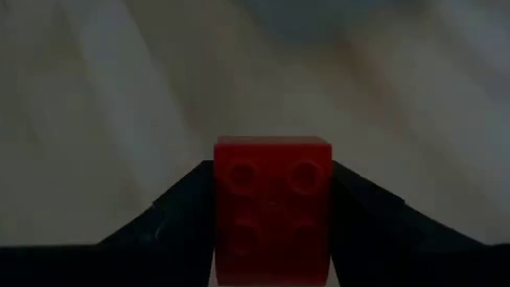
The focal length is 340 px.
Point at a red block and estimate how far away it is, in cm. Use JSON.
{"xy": [272, 172], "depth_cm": 8.8}
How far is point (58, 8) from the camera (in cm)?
27.1
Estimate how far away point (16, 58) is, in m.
0.248
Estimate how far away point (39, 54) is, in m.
0.249
